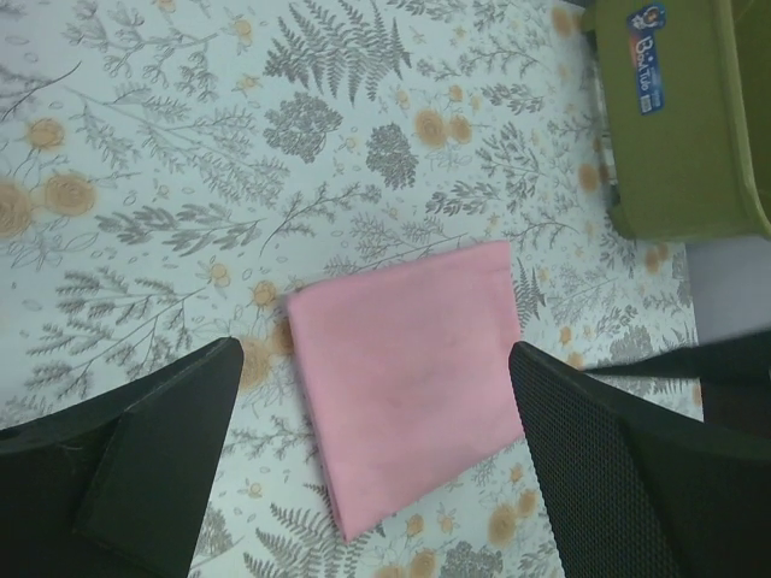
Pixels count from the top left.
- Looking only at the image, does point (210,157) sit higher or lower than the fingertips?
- higher
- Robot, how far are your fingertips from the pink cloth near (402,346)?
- about 10.6 inches
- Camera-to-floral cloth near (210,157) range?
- about 13.7 inches
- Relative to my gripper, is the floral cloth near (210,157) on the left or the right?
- left
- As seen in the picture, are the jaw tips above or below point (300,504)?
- above
